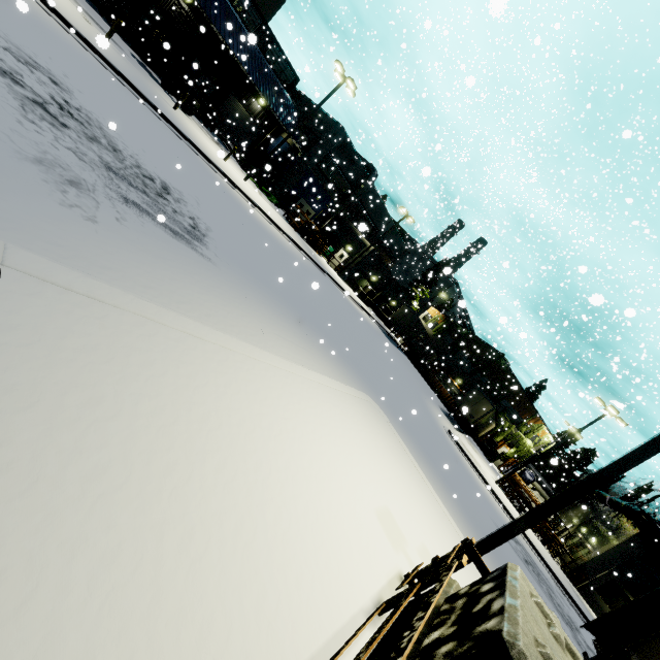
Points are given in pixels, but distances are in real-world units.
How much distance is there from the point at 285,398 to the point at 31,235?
420 cm

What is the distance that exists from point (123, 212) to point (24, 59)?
4903mm

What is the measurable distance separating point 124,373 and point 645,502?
39407 millimetres

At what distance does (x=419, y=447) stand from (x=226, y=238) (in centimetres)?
1101

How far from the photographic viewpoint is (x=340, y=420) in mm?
7598

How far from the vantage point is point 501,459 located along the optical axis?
41969mm

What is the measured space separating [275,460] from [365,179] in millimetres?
39486

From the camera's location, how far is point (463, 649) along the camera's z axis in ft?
7.69

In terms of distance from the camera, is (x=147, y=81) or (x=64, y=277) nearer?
(x=64, y=277)

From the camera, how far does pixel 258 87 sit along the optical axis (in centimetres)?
2870

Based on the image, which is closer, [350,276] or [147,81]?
[147,81]

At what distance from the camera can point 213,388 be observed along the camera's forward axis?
4461 mm

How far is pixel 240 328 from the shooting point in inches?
282

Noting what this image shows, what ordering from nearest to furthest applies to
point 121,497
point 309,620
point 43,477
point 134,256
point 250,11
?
point 43,477
point 121,497
point 309,620
point 134,256
point 250,11

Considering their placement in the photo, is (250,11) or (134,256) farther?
(250,11)

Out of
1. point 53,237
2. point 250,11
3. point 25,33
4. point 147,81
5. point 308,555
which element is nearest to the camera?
point 308,555

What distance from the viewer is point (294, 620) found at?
3096mm

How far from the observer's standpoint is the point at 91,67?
11.6 m

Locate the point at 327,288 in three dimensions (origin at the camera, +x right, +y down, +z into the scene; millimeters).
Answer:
(-189, -3055, 24141)

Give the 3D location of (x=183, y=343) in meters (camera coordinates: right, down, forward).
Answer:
(-2.05, 0.19, 4.60)

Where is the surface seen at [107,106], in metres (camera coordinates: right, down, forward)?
(-6.81, -6.84, 10.12)

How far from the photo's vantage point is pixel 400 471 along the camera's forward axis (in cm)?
862

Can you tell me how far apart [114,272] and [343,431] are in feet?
17.2
